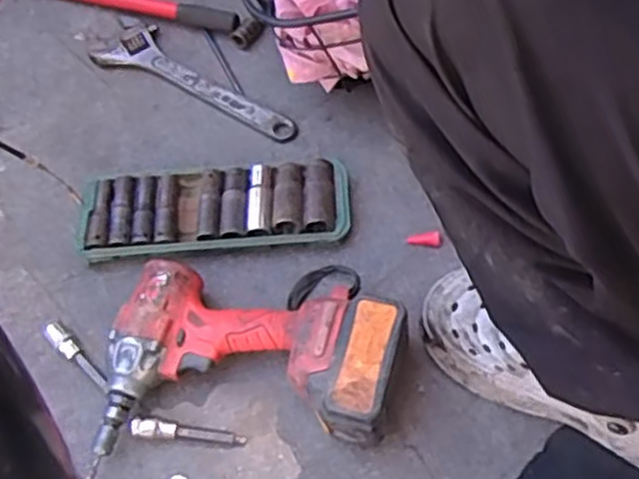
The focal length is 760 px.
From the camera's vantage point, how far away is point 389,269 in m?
0.741

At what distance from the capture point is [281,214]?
0.739 meters

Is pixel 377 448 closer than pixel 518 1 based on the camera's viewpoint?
No

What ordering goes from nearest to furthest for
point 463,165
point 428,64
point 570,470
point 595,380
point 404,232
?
point 428,64
point 463,165
point 595,380
point 570,470
point 404,232

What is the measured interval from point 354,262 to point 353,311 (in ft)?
0.342

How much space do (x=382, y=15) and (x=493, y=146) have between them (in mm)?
76

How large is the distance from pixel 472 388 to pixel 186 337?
0.840ft

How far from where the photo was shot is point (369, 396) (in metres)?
0.604

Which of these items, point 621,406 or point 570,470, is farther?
point 570,470

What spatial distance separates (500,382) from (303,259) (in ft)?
0.749

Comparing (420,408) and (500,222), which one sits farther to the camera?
(420,408)

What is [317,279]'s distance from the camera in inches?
29.03

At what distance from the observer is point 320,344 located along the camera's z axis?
2.073ft

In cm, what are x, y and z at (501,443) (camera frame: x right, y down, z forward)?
(15.7, 17.5, 65.2)

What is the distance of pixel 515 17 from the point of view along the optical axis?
0.917 ft

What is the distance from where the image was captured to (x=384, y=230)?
0.765 meters

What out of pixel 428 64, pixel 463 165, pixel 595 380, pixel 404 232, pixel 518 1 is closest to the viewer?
pixel 518 1

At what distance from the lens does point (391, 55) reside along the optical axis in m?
0.333

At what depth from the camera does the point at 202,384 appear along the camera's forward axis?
0.704 metres

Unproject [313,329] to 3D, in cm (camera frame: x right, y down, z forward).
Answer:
(-0.5, 7.6, 64.0)

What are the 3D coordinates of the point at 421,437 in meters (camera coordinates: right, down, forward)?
(0.089, 0.172, 0.661)

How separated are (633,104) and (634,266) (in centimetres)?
8.6

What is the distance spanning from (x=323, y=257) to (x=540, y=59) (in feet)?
1.570
